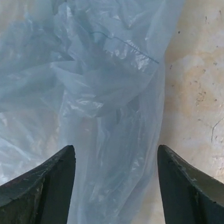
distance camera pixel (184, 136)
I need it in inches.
8.6 inches
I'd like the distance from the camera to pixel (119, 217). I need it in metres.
0.246 metres
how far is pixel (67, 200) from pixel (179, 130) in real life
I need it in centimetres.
12.7 centimetres
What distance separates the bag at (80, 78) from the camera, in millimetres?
221 millimetres
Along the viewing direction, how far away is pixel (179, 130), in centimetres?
21.8 centimetres
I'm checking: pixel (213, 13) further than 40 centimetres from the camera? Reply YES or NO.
NO
